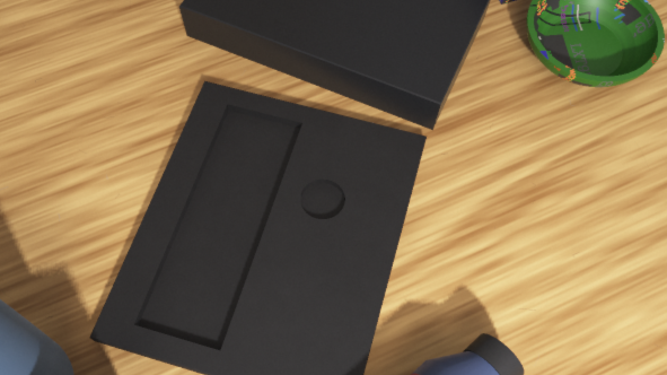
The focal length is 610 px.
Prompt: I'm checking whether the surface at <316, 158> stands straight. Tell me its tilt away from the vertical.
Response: ~90°

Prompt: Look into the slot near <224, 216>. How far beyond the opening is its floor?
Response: ~0.7 centimeters

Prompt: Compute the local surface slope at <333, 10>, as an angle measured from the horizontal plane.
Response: ~0°

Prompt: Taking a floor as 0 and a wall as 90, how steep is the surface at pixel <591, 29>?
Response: ~0°

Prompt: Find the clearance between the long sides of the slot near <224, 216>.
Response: ~5.2 centimeters

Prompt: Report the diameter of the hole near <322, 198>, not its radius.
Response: ~2.8 centimeters

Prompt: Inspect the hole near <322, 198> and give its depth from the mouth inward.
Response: ~0.5 centimeters

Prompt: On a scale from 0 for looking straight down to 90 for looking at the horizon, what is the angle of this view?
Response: ~28°

